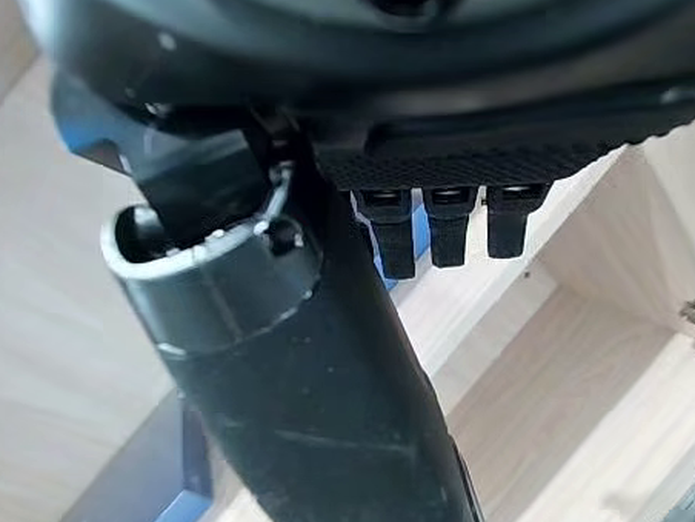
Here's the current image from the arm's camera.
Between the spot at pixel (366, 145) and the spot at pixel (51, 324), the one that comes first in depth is the spot at pixel (366, 145).
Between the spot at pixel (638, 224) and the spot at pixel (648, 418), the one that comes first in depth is the spot at pixel (638, 224).
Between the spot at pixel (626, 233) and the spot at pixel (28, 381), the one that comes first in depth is the spot at pixel (626, 233).
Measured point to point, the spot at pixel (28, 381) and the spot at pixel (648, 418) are 0.732 metres apart.
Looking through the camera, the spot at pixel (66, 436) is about 0.600 metres away.
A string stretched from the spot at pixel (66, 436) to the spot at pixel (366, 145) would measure 0.678 metres.
